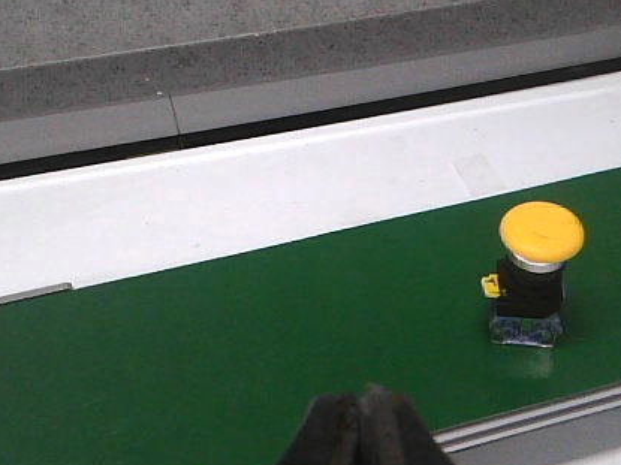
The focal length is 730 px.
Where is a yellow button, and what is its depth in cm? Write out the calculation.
Position in the image: (540, 232)
Edges: (500, 232), (584, 232)
Span in pixels = 584 - 500 = 84 px
Actual span: about 3.8 cm
Distance from the camera = focal length * actual span / span in pixels = 730 * 3.8 / 84 = 33.0 cm
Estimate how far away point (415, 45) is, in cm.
59.5
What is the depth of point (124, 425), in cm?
35.7
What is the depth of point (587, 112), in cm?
63.6
